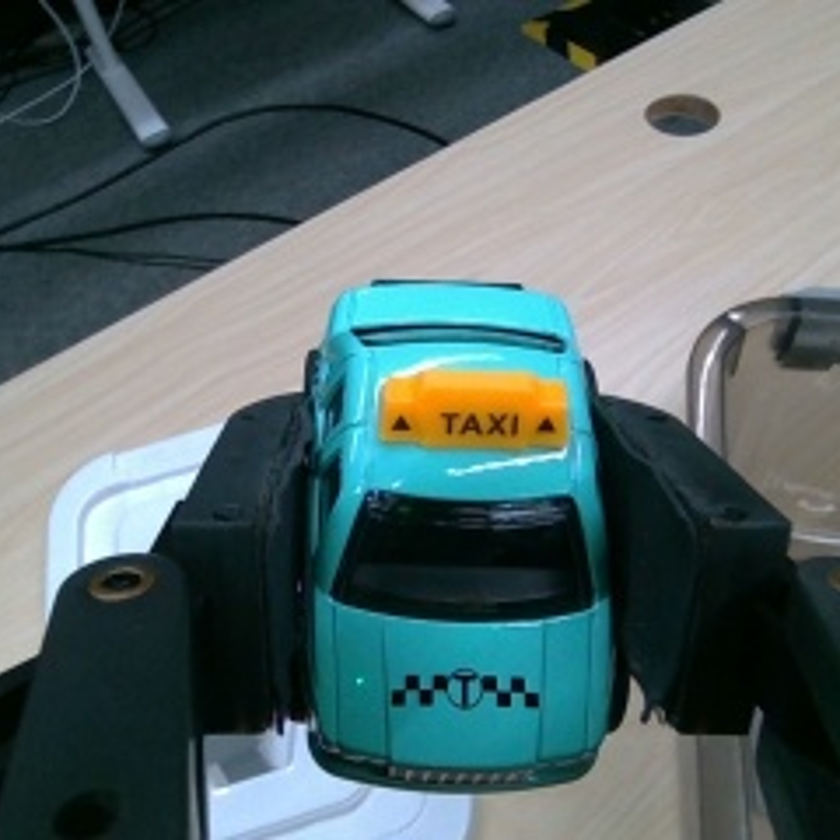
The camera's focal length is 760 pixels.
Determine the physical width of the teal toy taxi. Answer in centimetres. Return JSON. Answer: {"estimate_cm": 3.5}
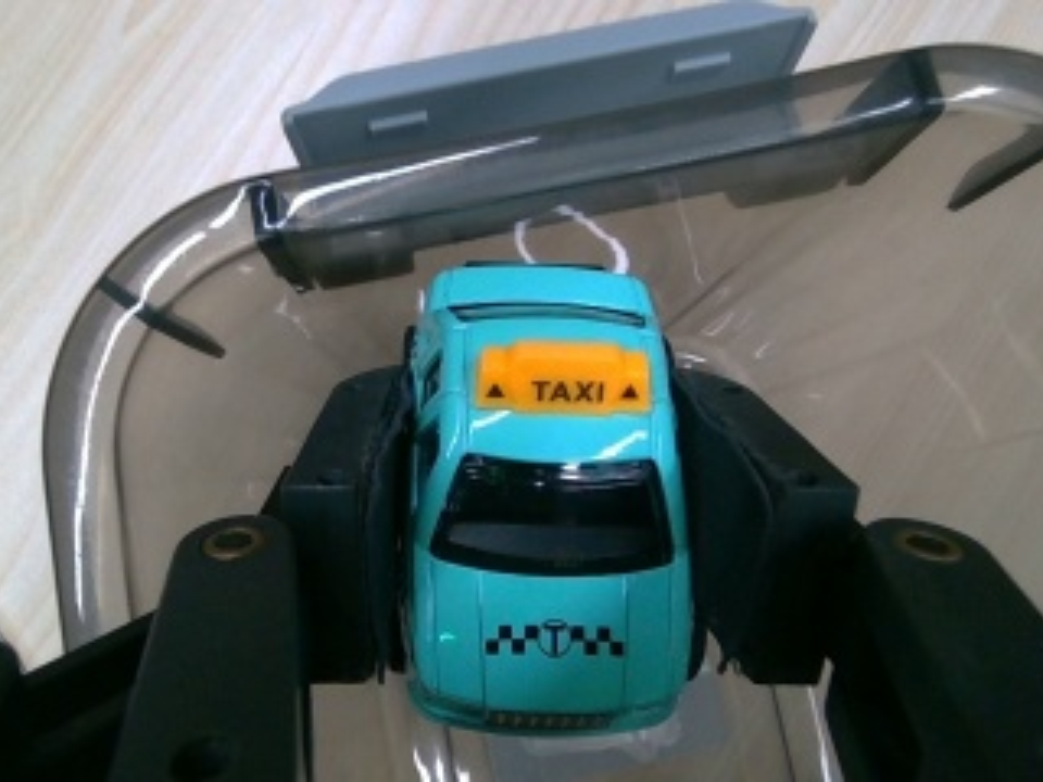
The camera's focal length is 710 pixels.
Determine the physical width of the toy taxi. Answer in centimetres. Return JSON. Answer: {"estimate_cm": 3.4}
